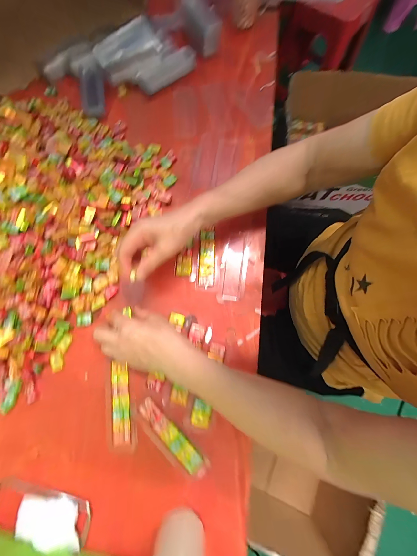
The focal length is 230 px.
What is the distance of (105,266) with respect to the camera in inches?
16.23

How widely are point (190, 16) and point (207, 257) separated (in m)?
0.610

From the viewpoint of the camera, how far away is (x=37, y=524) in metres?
0.318

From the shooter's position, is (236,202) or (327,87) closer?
(236,202)

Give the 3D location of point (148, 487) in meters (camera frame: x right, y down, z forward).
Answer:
(-0.090, 0.310, 0.353)

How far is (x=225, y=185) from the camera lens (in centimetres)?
34.7

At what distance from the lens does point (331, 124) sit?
2.572ft

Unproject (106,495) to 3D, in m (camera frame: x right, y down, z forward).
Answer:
(-0.149, 0.317, 0.346)

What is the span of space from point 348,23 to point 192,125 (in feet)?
2.834

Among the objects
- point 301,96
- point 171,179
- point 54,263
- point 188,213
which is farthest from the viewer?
point 301,96

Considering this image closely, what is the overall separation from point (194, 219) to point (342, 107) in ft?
2.509

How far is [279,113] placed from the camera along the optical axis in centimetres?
67.5

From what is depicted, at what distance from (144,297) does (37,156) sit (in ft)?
1.043

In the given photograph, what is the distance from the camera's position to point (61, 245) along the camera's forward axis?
15.57 inches

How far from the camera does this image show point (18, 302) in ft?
1.174

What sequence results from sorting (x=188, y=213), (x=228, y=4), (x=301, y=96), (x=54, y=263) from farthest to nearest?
(x=301, y=96) → (x=228, y=4) → (x=54, y=263) → (x=188, y=213)

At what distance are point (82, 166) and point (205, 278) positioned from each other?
31.3 centimetres

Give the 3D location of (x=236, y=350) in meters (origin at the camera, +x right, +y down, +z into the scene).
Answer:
(0.046, 0.118, 0.390)

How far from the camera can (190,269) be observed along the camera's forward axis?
422 mm

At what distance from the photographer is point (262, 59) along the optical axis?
537 millimetres

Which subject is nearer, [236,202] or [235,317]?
[236,202]

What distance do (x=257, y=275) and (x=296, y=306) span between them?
11.0 centimetres

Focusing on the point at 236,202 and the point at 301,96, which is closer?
the point at 236,202
